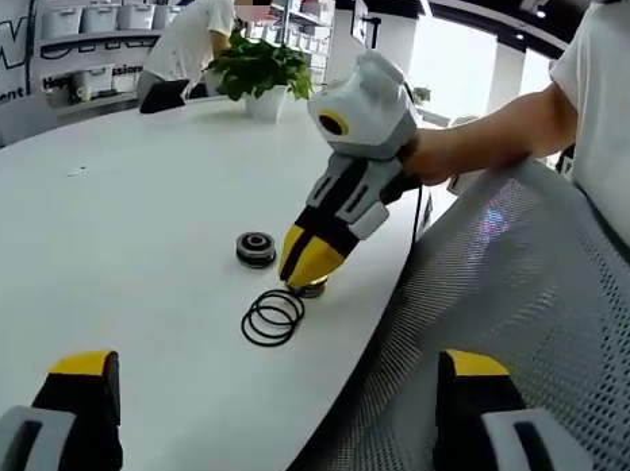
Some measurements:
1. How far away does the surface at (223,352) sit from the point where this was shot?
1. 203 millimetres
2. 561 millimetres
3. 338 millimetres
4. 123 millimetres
1.
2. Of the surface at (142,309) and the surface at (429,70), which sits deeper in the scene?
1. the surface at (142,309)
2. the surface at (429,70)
2.
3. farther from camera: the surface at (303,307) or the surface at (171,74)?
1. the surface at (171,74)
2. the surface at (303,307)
1.
